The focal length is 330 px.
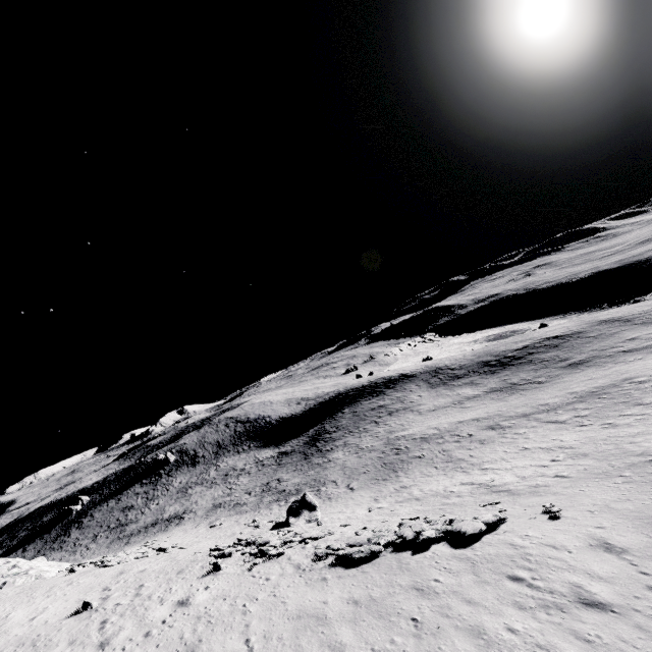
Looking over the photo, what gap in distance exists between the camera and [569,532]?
523 inches

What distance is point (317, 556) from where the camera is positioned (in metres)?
17.4

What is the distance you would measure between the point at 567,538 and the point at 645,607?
3.72m

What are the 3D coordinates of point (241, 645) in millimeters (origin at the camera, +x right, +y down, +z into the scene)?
(-3029, 11511, 11750)

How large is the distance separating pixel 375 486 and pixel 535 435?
51.8 ft

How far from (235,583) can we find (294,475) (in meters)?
36.8

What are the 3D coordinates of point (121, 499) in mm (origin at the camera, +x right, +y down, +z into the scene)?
(-49890, 42425, 79625)

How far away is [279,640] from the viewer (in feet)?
37.8

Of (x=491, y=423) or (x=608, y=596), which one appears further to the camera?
(x=491, y=423)

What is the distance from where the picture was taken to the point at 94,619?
1614 centimetres

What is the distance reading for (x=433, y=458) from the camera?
111 feet

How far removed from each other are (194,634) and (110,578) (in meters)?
14.4

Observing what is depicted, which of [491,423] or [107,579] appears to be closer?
[107,579]

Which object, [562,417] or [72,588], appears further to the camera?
[562,417]

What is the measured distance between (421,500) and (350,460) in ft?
64.8

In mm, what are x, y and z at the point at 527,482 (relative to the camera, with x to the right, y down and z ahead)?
(13115, 10193, 21250)

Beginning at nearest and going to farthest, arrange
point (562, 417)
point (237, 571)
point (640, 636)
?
point (640, 636), point (237, 571), point (562, 417)

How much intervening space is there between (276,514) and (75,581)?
17.8 m

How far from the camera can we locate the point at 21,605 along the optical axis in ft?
67.2

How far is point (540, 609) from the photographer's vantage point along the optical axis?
1006 centimetres

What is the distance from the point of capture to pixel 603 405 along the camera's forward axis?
29.6 metres

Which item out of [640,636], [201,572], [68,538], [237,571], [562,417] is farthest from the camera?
[68,538]

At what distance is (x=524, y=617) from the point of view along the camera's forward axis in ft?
32.5
